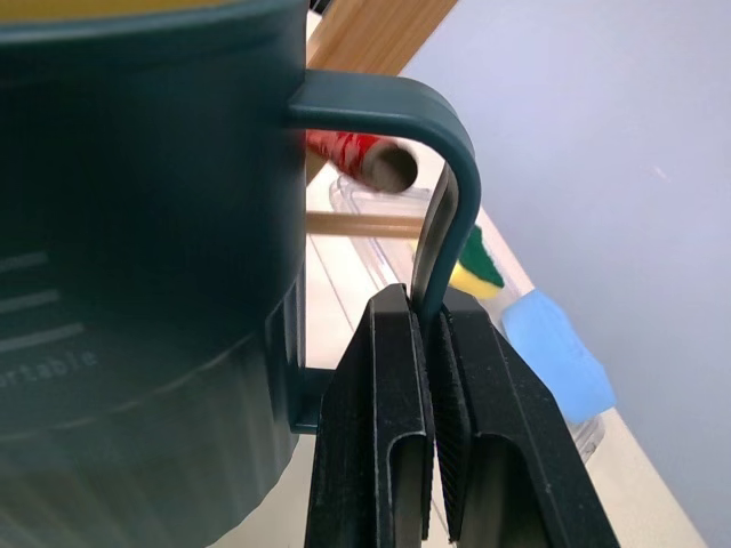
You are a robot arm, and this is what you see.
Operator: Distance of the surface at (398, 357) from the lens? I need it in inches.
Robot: 2.7 in, roughly.
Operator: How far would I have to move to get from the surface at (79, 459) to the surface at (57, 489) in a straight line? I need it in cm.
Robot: I'd say 1.0 cm.
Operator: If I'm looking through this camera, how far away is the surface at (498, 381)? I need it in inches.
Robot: Around 2.5 in.
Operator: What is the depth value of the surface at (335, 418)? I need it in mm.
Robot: I'd say 62 mm.
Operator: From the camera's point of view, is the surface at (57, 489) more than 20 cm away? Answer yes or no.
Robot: no
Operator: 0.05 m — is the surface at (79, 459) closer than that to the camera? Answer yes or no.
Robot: no
